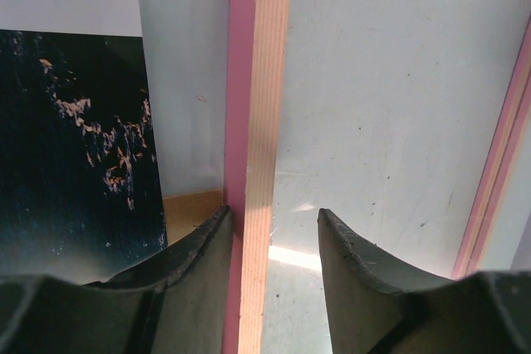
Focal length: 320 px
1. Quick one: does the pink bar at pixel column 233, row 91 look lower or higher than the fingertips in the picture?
higher
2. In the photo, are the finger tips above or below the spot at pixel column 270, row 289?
above
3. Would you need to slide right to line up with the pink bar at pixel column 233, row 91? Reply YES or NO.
NO
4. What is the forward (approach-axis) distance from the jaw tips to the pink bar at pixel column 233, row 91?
approximately 31mm
